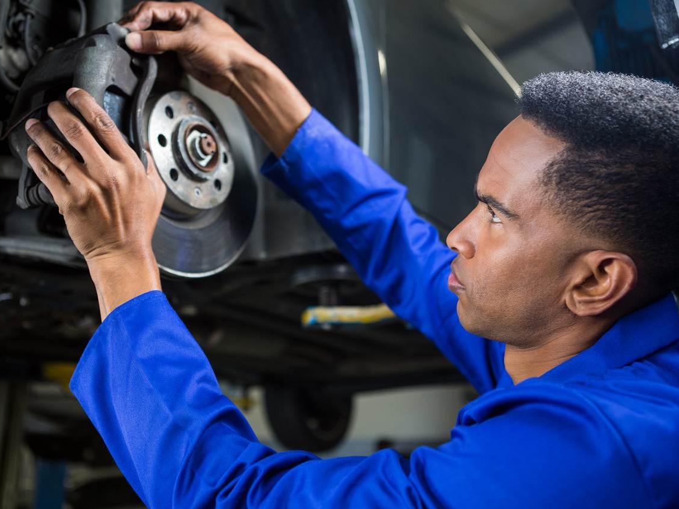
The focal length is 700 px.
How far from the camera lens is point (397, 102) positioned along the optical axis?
1091 mm

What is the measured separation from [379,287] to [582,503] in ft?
1.73

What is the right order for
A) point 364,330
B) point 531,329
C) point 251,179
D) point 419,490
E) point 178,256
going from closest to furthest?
point 419,490, point 531,329, point 178,256, point 251,179, point 364,330

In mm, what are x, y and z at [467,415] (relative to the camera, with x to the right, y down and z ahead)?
(120, 151, 658)

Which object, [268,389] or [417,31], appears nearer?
[417,31]

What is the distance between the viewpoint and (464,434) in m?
0.62

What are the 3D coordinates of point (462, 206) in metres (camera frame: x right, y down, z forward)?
(0.21, -0.08, 1.22)

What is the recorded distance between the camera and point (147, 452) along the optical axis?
659 millimetres

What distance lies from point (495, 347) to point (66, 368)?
1508mm

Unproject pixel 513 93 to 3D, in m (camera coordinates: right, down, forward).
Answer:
(0.28, -0.26, 1.11)

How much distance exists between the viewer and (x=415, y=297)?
1.03 metres

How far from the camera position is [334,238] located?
1061mm

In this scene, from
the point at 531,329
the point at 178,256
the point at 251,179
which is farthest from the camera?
the point at 251,179

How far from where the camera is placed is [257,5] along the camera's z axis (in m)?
1.15

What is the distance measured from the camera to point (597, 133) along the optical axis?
0.67m

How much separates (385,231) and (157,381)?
448 millimetres

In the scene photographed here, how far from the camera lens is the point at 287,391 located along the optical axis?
257 cm

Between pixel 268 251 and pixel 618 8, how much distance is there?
2.15 ft

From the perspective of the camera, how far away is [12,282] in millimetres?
1155

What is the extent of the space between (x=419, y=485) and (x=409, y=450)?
8.17 feet

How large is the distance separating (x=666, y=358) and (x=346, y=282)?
2.23 feet

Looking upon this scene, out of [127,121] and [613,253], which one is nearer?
[613,253]
